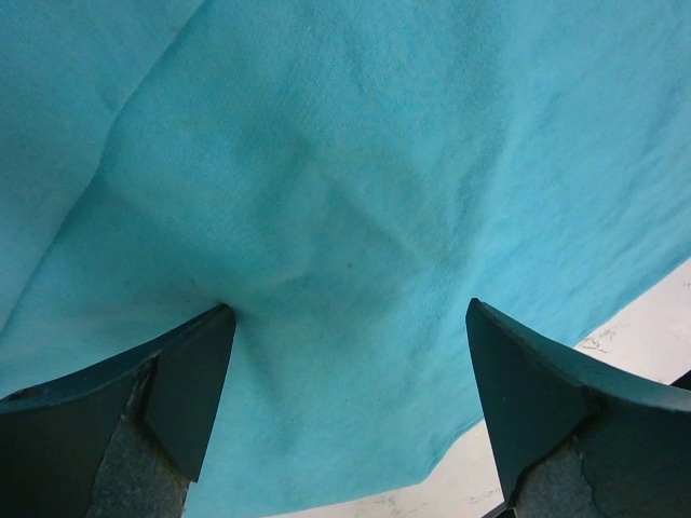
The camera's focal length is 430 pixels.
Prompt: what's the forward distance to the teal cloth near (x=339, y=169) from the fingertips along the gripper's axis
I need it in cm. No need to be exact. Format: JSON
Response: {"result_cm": 3}

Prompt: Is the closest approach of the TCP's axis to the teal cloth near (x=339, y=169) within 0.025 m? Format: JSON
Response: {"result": false}

